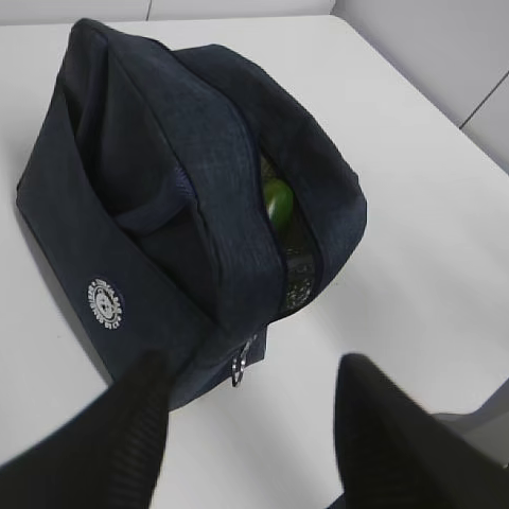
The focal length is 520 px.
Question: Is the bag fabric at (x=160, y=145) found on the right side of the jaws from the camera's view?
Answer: Nope.

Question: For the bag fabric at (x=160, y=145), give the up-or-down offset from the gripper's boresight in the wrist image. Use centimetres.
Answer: up: 2.2

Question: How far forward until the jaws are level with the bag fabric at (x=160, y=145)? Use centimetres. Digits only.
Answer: 17.4

